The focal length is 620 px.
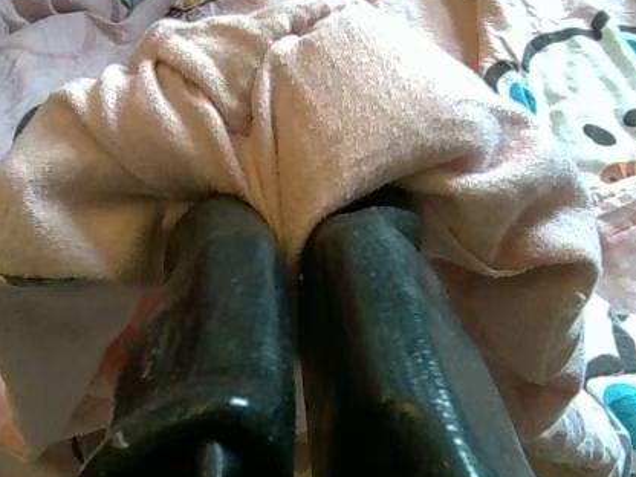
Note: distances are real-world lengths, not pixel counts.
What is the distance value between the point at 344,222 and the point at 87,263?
43mm

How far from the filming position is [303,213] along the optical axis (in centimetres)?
8.5

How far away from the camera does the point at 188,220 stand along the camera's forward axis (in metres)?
0.089

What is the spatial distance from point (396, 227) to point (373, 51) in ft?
0.090

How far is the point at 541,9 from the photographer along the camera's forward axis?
0.519 metres

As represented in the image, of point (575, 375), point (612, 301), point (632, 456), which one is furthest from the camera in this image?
point (612, 301)

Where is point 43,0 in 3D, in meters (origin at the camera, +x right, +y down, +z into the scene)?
(-0.243, -0.210, 0.527)

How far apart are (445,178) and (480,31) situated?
448 millimetres

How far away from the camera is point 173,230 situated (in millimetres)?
94

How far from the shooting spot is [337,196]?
0.271ft

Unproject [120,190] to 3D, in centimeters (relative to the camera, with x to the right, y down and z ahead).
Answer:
(-3.2, -0.8, 9.6)

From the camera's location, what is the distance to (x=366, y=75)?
89mm

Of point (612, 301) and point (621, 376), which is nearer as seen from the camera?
point (621, 376)

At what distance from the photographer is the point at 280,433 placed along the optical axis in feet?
0.210

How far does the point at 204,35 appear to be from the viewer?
0.098 m

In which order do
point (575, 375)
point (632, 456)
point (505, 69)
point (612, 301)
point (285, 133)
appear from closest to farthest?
point (285, 133), point (575, 375), point (632, 456), point (612, 301), point (505, 69)

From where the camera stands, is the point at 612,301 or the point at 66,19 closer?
the point at 612,301

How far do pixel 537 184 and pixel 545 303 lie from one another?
0.091ft

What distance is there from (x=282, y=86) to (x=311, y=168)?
0.014 metres

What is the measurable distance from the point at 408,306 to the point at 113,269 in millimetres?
53

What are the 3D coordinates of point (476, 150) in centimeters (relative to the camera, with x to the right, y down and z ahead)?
(2.3, -1.3, 9.1)

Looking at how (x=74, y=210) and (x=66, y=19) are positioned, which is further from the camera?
(x=66, y=19)

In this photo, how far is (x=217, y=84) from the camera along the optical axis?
3.63 inches
